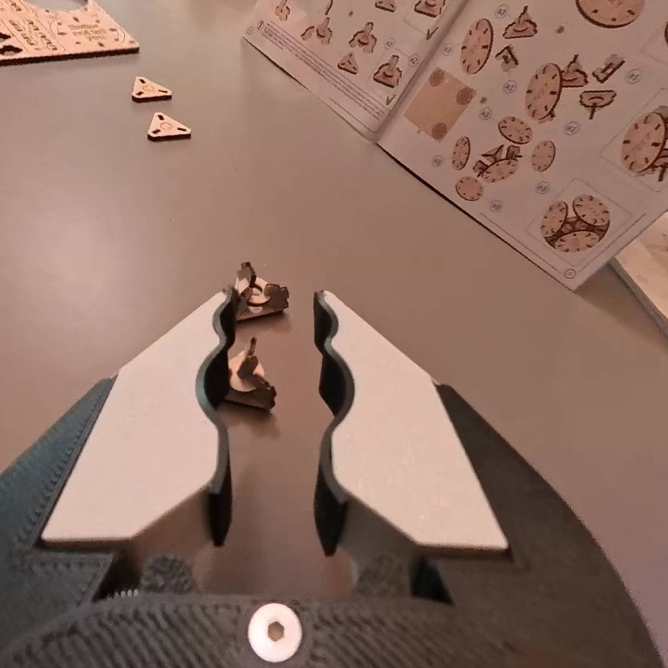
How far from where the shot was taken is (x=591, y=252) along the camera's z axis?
1.004 feet

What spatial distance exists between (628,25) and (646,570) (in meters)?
0.28

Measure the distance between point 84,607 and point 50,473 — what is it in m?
0.03

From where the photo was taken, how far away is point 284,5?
14.66 inches

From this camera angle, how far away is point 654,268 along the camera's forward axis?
356 mm

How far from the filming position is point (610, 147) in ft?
0.94

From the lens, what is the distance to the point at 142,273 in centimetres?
20.6

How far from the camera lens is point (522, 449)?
8.80 inches

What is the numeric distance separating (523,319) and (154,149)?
25.4 centimetres

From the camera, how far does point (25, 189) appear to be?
0.21 m

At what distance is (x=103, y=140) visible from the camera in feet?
0.83

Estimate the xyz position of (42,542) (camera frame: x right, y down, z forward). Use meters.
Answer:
(-0.043, 0.030, 0.058)

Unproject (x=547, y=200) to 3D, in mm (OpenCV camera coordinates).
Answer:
(137, -89, 309)

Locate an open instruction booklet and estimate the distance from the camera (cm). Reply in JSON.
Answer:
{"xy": [516, 39], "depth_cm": 29.5}
